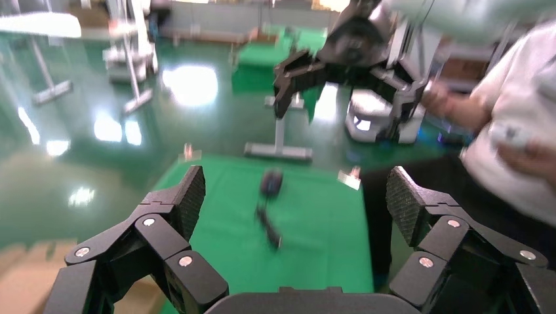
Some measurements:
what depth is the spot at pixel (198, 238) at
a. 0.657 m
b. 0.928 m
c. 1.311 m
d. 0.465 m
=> a. 0.657 m
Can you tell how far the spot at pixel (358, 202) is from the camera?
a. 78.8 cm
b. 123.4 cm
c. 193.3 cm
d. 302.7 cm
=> a. 78.8 cm
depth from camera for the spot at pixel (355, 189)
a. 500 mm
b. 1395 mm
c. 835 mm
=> c. 835 mm
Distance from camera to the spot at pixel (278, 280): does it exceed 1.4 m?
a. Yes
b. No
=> b. No
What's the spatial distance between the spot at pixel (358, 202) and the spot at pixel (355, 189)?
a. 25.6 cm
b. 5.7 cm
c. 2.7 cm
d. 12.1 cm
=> b. 5.7 cm
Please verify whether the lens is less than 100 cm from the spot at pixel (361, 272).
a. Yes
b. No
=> a. Yes
